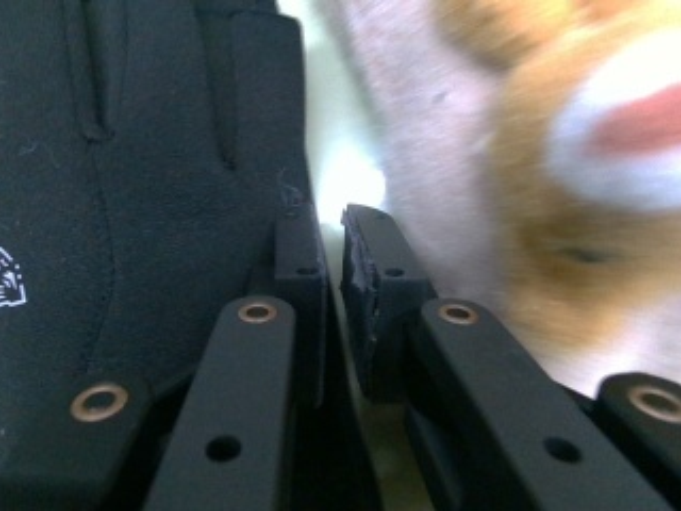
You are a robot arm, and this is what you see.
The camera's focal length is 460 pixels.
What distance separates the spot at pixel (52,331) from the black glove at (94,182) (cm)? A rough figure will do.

Looks like 3 cm.

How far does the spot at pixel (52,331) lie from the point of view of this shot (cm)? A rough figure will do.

8 cm, roughly.

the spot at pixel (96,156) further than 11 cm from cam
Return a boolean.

False

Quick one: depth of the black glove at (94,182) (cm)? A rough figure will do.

That's 8 cm.

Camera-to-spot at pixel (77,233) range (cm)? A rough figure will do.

Its depth is about 8 cm.

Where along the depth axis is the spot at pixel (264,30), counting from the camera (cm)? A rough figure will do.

Roughly 9 cm.

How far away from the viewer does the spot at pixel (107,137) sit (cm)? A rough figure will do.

It's 8 cm away.

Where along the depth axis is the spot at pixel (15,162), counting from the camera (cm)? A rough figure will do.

It's 8 cm away.

